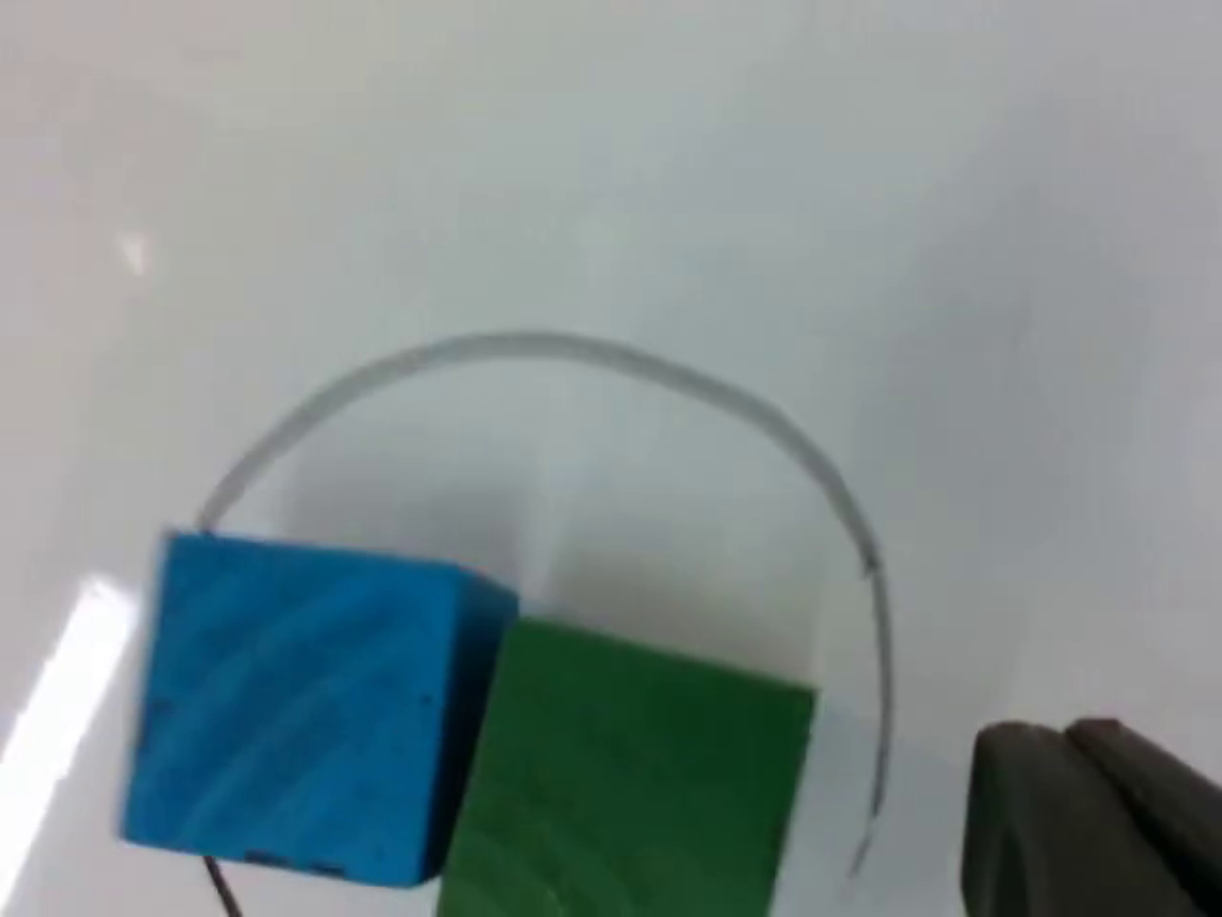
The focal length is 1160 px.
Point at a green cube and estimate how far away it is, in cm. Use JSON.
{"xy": [631, 784], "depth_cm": 17.2}
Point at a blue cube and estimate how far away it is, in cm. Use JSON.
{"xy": [296, 709], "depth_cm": 17.7}
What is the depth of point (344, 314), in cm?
23.8
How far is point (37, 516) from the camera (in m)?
0.242
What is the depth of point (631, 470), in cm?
22.8
